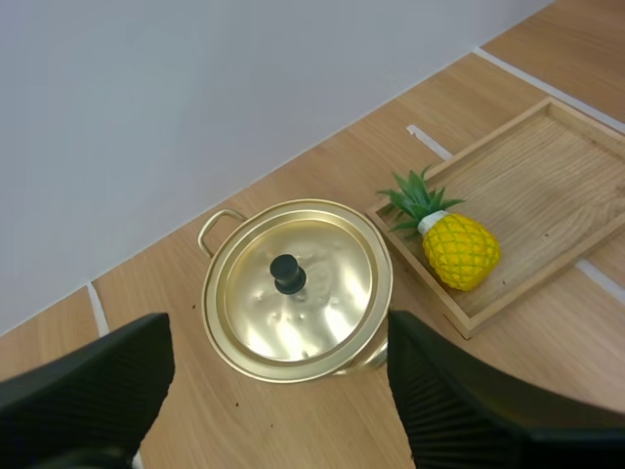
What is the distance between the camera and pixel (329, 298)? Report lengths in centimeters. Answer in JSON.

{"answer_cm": 31.1}

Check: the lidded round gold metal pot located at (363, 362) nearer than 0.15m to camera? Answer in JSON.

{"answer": false}

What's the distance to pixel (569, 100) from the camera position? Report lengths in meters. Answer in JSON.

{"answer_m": 0.458}

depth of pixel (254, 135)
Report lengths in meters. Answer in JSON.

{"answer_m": 0.452}

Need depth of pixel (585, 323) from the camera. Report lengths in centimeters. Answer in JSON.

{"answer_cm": 32.5}

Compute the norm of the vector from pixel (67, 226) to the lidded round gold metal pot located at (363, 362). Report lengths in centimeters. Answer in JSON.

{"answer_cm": 34.8}

